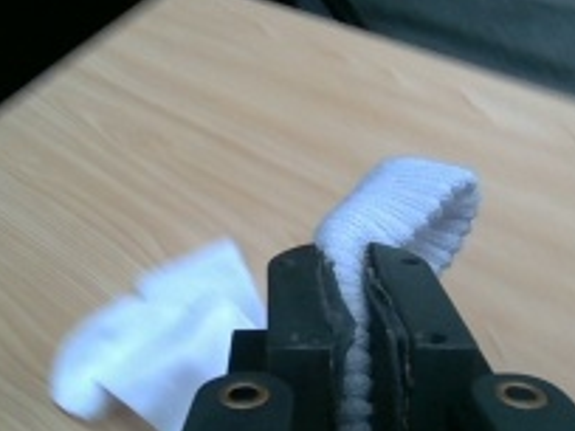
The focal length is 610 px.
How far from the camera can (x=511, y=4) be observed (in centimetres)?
161.8

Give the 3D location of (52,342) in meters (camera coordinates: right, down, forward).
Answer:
(-0.152, 0.082, 0.391)

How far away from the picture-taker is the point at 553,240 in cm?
37.8

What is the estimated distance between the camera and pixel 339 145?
0.463 metres

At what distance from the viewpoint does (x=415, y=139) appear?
0.453 meters

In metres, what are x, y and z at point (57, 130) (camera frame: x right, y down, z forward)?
(-0.196, -0.072, 0.530)

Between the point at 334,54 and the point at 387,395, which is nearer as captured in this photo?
the point at 387,395

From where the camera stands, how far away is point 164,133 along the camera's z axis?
50.5 cm

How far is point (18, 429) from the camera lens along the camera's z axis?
1.161 ft

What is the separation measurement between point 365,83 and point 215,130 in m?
0.126

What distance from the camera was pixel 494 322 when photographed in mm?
349

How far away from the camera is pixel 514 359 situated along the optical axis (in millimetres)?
332

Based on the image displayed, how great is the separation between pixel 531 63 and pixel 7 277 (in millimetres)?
1343

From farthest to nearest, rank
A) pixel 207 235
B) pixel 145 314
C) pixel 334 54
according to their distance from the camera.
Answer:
pixel 334 54, pixel 207 235, pixel 145 314

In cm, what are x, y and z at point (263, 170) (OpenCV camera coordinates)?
(-1.8, -3.3, 45.9)

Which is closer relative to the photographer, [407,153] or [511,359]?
[511,359]

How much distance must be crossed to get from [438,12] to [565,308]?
4.743 ft

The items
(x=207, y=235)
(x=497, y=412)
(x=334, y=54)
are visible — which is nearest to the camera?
(x=497, y=412)

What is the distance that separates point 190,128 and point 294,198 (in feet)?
0.405

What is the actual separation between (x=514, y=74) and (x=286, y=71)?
1.074 m

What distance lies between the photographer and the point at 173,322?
0.379 metres

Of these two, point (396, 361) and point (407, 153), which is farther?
point (407, 153)

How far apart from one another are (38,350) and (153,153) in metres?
0.179
